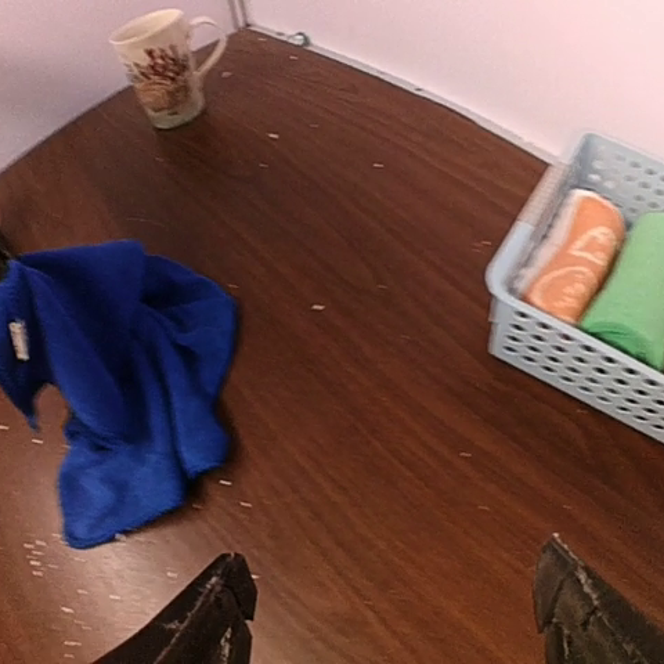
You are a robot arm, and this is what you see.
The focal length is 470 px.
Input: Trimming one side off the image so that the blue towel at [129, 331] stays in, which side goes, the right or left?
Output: Right.
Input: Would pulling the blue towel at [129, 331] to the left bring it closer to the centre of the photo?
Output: No.
